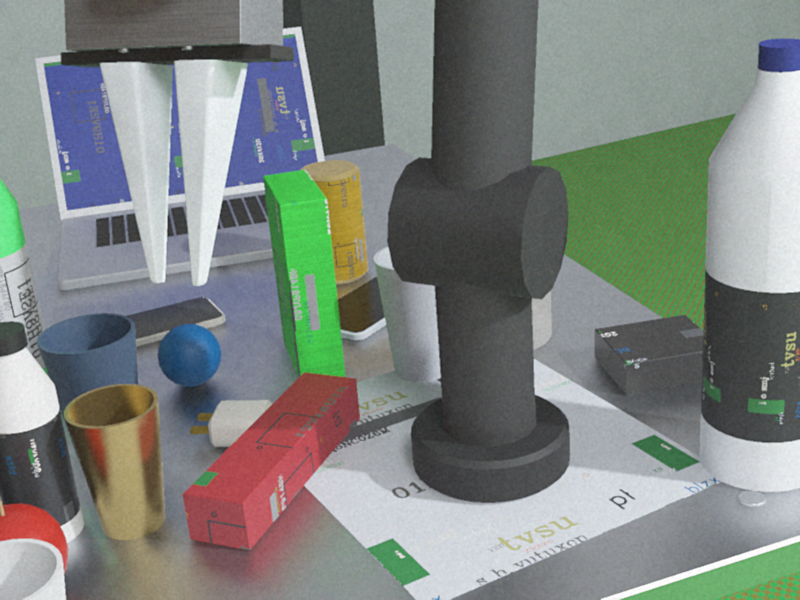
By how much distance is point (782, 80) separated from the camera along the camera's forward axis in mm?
741

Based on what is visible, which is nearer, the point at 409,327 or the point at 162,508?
the point at 162,508

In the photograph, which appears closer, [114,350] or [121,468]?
[121,468]

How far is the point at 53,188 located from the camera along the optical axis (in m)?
3.367

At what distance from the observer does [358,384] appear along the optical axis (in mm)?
1030

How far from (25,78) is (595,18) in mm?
1949

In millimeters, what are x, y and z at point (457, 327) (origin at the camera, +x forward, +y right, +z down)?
(817, 41, 19)

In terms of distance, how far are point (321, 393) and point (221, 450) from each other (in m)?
0.095

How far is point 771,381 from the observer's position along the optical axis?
794 millimetres

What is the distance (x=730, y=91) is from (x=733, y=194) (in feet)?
12.815

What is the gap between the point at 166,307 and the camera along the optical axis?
3.959 feet

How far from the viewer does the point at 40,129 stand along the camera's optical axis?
3.297m

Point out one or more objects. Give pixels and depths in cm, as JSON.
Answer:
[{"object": "cup", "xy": [121, 457], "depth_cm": 80.0}, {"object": "coin", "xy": [752, 498], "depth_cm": 81.9}]

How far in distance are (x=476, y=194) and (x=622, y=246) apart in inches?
101.55

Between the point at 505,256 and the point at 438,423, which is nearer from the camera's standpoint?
the point at 505,256

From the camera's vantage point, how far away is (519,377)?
0.834 metres

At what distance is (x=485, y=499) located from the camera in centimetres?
83.6

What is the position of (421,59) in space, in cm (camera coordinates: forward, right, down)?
(378.9, 7.0, -78.7)
